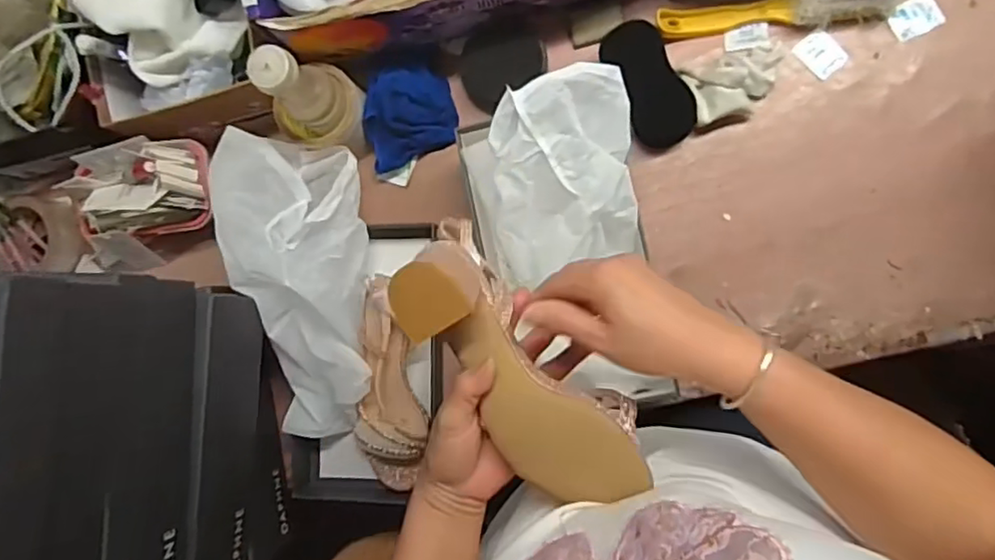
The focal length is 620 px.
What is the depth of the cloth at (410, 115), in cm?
67.4
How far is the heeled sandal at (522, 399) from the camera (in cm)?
43.7
